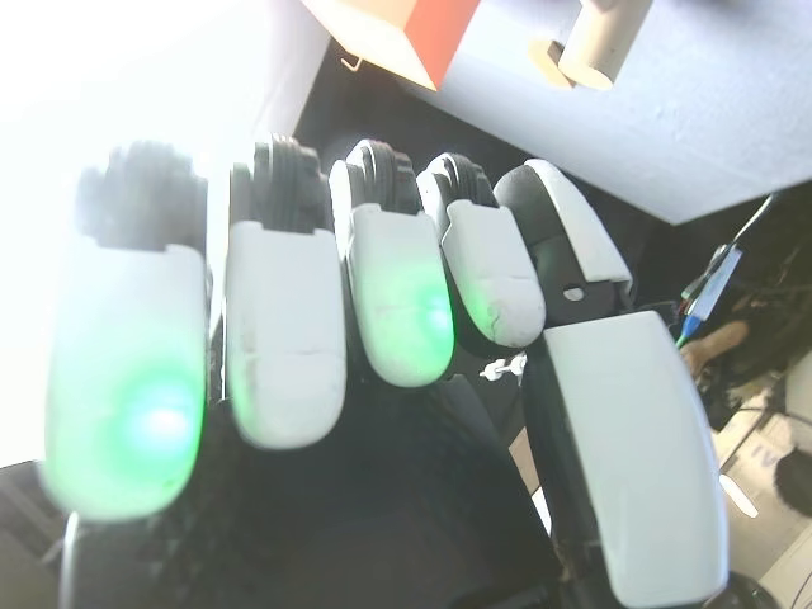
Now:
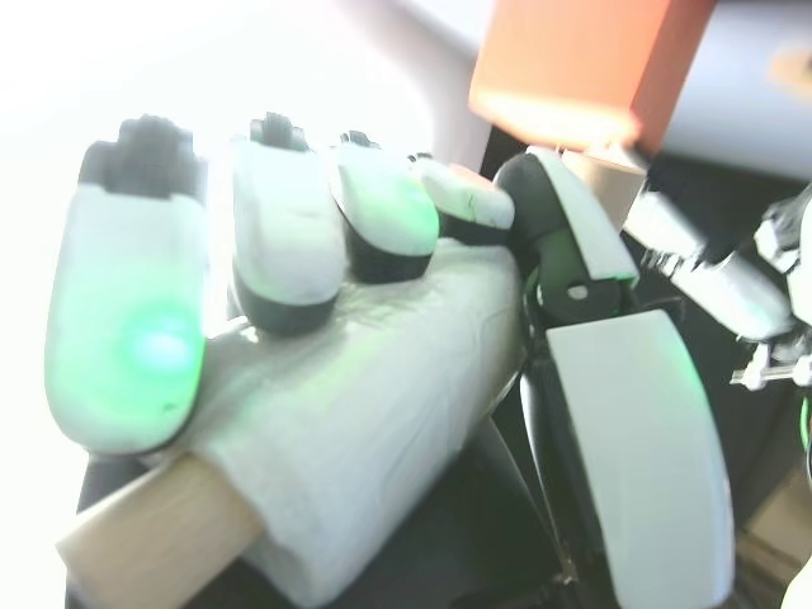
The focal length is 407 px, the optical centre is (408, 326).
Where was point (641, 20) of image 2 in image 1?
out of view
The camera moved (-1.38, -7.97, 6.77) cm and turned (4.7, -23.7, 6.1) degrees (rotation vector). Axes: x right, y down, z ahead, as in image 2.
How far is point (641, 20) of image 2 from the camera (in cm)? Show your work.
In image 1: out of view, so can't triangulate
Estimated depth ≈ 18.0 cm
